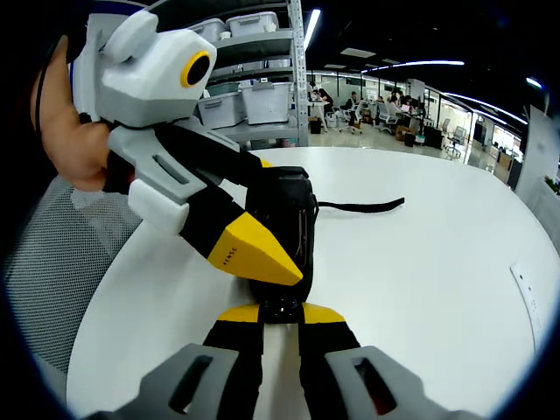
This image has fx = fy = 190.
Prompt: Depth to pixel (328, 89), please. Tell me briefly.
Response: Its depth is about 463.5 centimeters.

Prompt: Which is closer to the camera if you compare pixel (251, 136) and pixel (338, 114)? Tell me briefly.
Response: Closer: pixel (251, 136)

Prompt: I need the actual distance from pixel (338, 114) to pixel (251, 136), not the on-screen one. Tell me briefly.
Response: approx 399.1 centimeters

